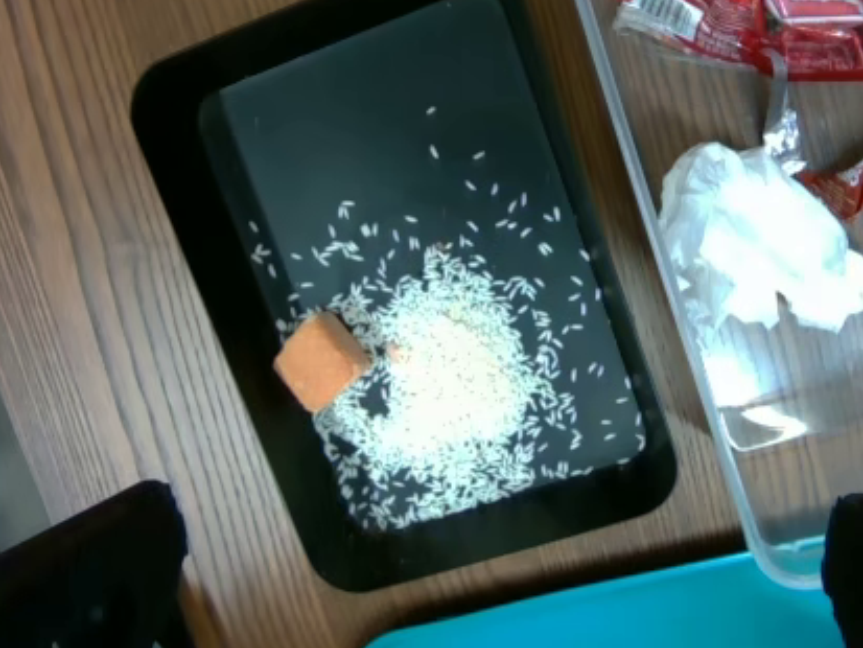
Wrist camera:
**Question:** How far should the hand move laterally to line up with the black tray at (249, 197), in centimetres?
**Answer:** 13.1 centimeters to the left

**Question:** What distance separates the black tray from the camera, in centimetres?
**Answer:** 34.6 centimeters

